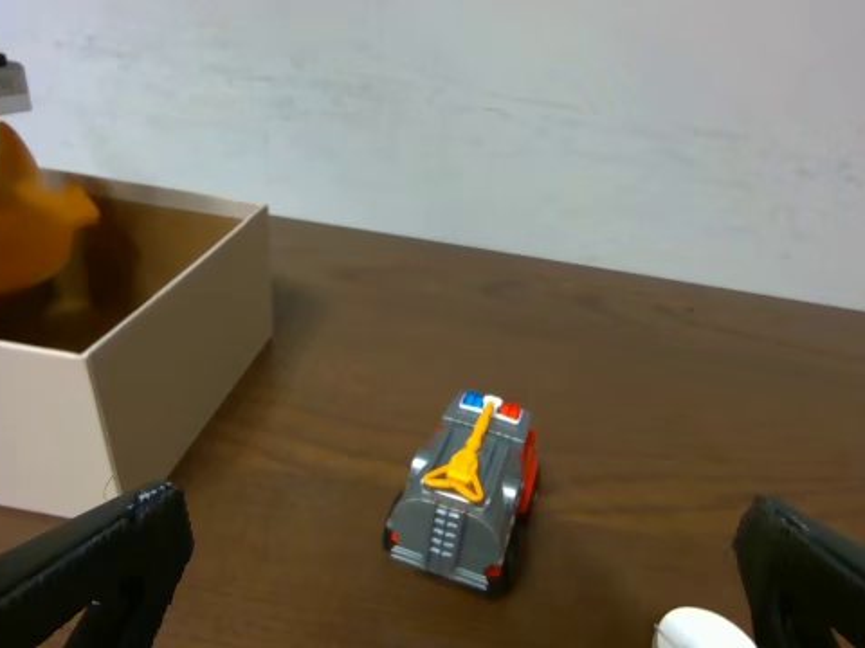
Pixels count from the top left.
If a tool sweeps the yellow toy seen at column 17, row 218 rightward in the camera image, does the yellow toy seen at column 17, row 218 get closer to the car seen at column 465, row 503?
yes

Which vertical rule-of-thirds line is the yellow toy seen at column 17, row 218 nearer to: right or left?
left

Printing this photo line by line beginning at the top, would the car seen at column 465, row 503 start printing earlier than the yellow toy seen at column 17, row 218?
no

